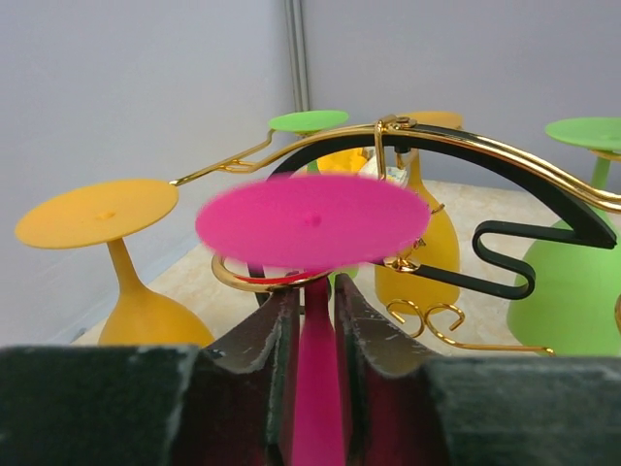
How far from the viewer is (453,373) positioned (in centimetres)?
3.3

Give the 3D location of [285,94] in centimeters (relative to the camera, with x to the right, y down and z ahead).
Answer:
(-6.8, -31.7, 86.5)

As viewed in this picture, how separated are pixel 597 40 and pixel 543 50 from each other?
0.241 ft

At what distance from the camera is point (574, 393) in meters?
0.032

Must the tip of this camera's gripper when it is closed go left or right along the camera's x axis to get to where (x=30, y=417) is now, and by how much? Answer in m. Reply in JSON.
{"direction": "left", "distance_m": 0.024}

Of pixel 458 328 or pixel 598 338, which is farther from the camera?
pixel 458 328

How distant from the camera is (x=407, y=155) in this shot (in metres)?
0.230

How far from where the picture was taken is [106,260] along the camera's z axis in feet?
1.773

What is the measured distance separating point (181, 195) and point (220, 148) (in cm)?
12.5

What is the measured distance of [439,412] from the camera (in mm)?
35

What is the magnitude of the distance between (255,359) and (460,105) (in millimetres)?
796

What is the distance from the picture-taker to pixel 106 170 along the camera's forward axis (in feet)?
1.699

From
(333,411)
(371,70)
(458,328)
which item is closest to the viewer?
(333,411)

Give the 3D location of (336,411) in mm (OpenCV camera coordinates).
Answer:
(7, 59, 125)

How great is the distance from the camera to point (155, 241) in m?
0.613

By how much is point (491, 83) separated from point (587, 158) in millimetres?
225

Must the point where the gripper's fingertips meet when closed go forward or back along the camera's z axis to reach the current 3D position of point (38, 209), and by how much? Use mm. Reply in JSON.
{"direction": "forward", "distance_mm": 61}

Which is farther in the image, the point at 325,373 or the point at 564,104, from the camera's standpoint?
the point at 564,104

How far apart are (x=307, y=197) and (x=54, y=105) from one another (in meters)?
0.465

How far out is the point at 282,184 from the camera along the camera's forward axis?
0.449 ft

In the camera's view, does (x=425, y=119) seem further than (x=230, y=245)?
Yes

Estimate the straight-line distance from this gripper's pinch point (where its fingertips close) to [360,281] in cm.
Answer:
39.8

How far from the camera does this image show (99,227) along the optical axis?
0.617 ft

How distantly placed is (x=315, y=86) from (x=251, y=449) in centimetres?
89.8

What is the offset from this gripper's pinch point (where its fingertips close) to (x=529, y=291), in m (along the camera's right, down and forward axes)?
(0.121, 0.014, 0.066)

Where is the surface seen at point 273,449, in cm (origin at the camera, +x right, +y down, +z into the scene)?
(-0.9, 4.4, 7.7)

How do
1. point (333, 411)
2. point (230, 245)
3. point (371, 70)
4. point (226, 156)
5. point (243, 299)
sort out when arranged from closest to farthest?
point (230, 245)
point (333, 411)
point (243, 299)
point (226, 156)
point (371, 70)
